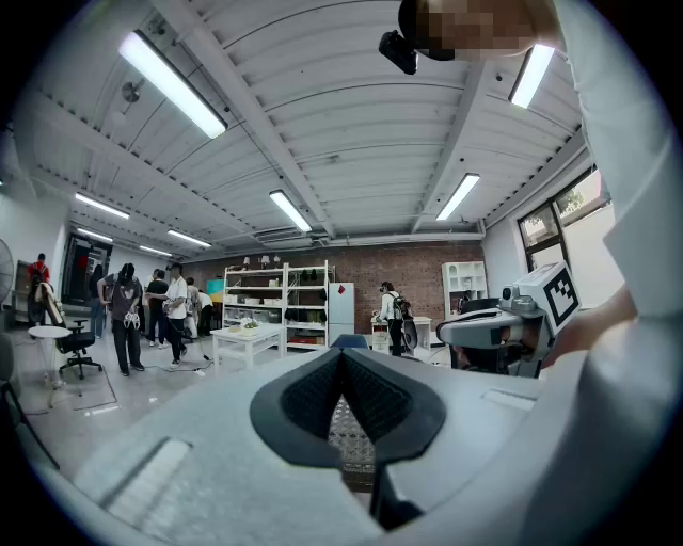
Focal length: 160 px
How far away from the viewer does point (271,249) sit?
about 4.54 m
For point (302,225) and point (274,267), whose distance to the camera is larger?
point (274,267)
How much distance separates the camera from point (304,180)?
about 2.18 m
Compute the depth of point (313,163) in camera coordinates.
about 1.91 m
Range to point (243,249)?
about 4.69 m
